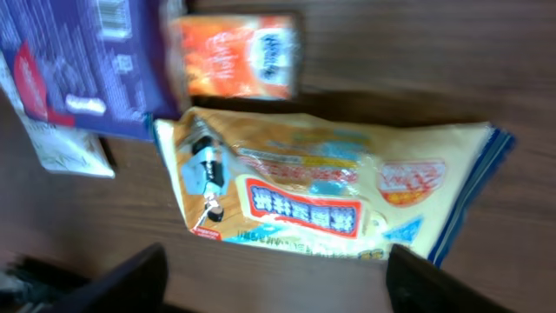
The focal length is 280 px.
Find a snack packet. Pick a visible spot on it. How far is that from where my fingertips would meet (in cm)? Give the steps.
Where the fingertips would meet: pixel (274, 258), depth ≈ 9.5 cm
Snack packet: pixel (296, 183), depth ≈ 19.5 cm
Forward = object depth - fingertip depth = 19.5 - 9.5 = 10.0 cm
Right of the fingertips ≈ 1.5 cm
Down from the fingertips ≈ -1.6 cm
Total distance = √(forward² + right² + down²) = √(10.0² + 1.5² + (-1.6)²) = 10.2 cm
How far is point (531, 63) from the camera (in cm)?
15.7
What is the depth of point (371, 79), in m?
0.185
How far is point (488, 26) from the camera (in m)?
0.154
